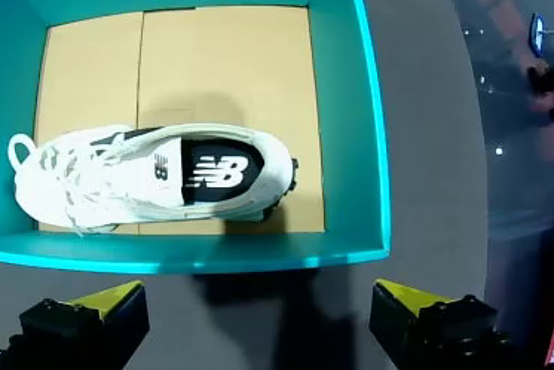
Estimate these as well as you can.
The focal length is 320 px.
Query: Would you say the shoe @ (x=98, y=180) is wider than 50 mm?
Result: Yes
